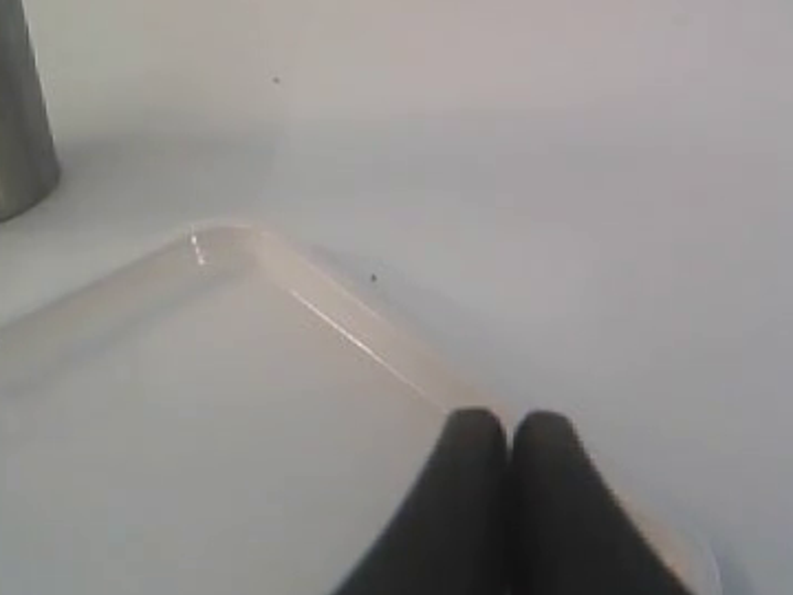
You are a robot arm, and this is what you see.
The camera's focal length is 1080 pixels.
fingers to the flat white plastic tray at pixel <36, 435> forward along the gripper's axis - 0.199 m
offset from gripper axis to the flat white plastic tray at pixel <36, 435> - 0.142 m left, 0.106 m down
